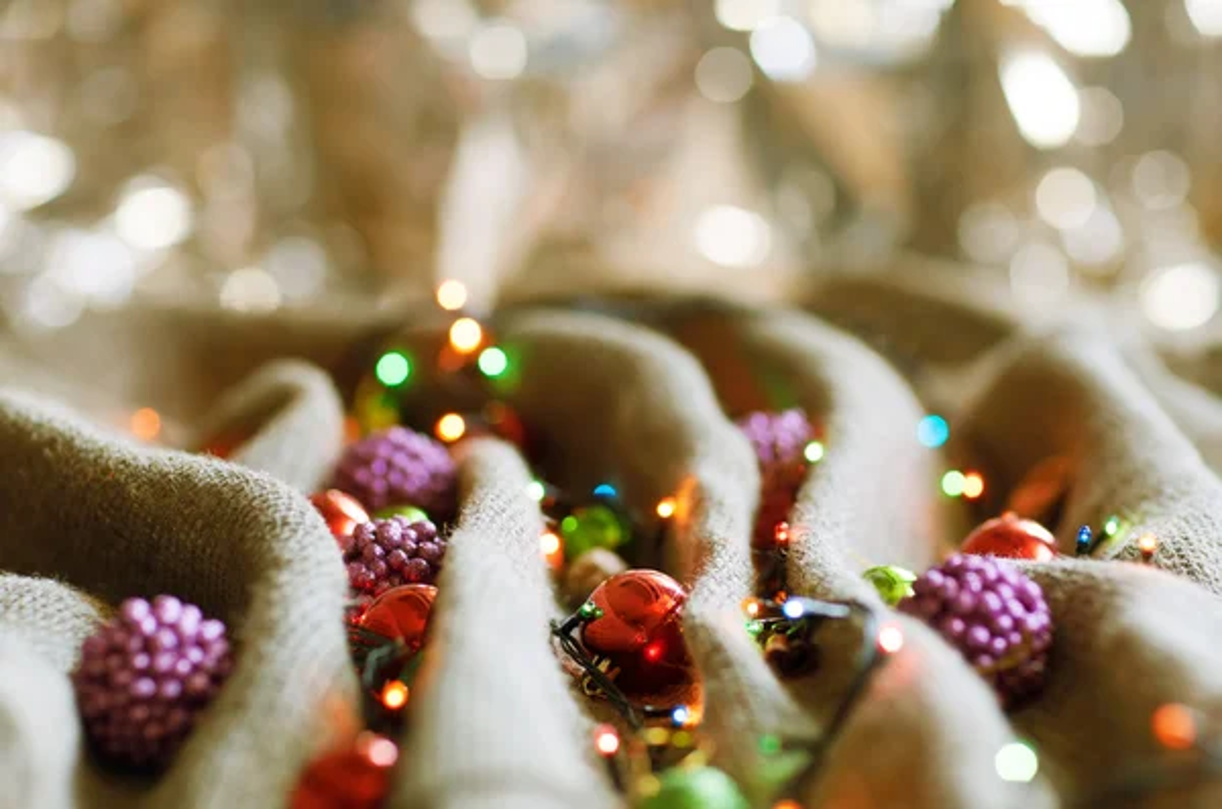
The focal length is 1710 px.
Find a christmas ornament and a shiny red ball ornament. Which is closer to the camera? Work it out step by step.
Christmas ornament: pixel (149, 679), depth ≈ 31.2 cm
Shiny red ball ornament: pixel (638, 630), depth ≈ 34.7 cm
Comparison: 31.2 < 34.7
Answer: christmas ornament
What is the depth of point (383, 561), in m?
0.355
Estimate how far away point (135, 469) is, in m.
0.363
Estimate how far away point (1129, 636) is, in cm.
30.8
